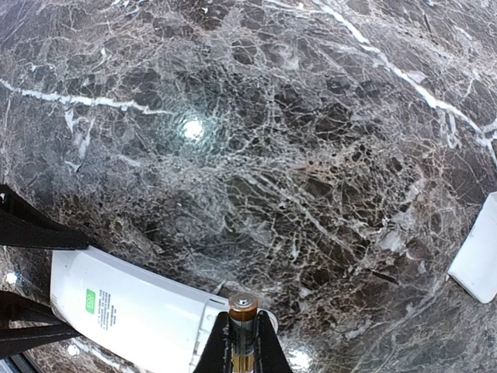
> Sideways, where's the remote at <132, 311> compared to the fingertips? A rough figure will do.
0.06 m left
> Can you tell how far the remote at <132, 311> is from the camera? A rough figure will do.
0.12 m
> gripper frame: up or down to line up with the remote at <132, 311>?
down
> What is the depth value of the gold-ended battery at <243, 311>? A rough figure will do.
0.08 m
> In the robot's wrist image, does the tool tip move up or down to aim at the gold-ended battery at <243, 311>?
up
